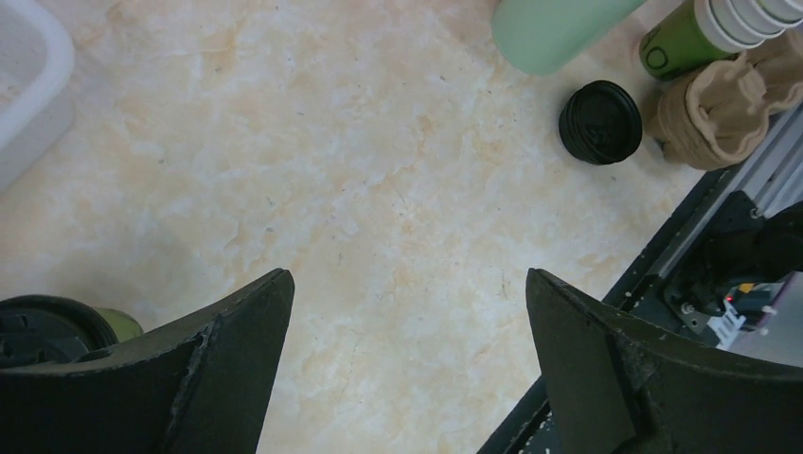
Moving your eyes upward from the bottom of the picture, which do you hit first: the black lid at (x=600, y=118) or the cup?
(a) the cup
(b) the black lid
(b)
If you guide a person sharing the camera's view toward the cup by clock directions, with 12 straight ahead, is it closer to 9 o'clock or 3 o'clock?
(a) 9 o'clock
(b) 3 o'clock
(b)
Splitting the image down the middle, would the left piece hold more or less of the black lid than the right piece?
(a) more
(b) less
(b)
Which side of the cup do I nudge, right or left, so it ends up farther from the middle of the image?
(a) left
(b) right
(a)
